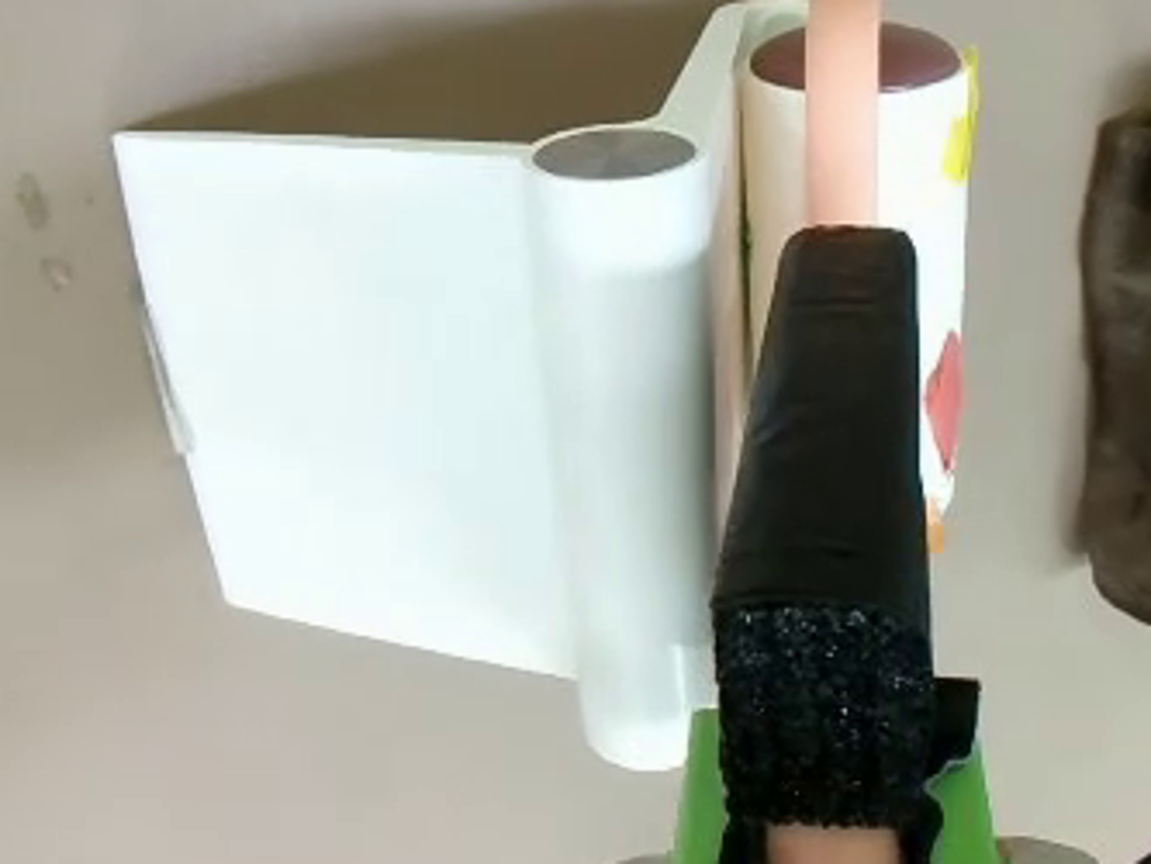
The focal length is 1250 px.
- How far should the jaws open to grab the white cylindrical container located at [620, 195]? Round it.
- roughly 2 cm
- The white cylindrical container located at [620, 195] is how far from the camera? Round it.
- roughly 16 cm
